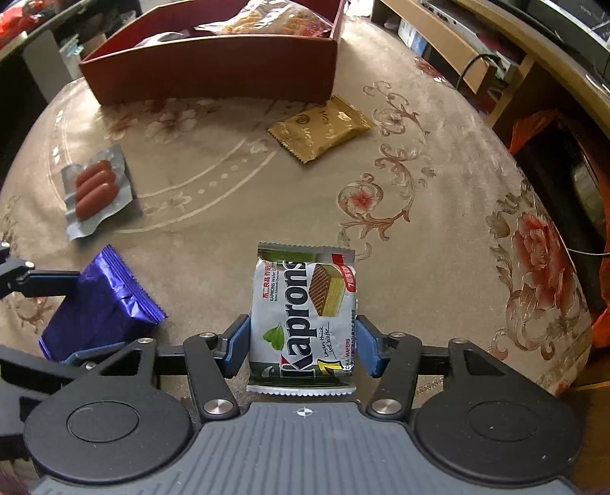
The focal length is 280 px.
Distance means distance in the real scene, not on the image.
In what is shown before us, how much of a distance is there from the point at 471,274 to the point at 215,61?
0.886ft

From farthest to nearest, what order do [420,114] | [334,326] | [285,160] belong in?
[420,114] → [285,160] → [334,326]

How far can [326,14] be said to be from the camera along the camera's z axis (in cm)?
26.8

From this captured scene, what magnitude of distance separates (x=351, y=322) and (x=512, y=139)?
380 millimetres

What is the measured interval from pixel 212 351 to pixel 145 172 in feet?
0.588

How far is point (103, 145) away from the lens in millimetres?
216

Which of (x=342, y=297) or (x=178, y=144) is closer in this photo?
(x=342, y=297)

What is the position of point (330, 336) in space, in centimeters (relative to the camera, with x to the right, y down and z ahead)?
(1.2, 3.6, 12.8)

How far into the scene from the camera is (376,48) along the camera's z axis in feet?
0.955

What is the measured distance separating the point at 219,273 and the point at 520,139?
0.420m

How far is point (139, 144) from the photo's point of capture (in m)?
0.214

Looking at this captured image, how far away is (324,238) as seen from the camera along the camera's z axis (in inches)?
7.23

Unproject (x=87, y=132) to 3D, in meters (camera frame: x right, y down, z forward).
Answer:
(-0.242, -0.140, 0.225)

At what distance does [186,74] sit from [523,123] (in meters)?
0.432

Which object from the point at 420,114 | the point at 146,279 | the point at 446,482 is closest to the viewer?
the point at 446,482

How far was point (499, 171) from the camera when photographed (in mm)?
215

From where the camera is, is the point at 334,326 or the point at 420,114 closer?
the point at 334,326

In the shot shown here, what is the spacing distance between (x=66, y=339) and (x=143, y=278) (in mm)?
73

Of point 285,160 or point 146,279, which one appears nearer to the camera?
point 146,279

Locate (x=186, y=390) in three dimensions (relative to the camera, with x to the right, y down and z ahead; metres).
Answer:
(-0.069, 0.077, 0.143)

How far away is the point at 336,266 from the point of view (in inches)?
5.46

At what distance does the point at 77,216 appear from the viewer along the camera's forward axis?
0.570 feet

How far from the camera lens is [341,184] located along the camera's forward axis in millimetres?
200
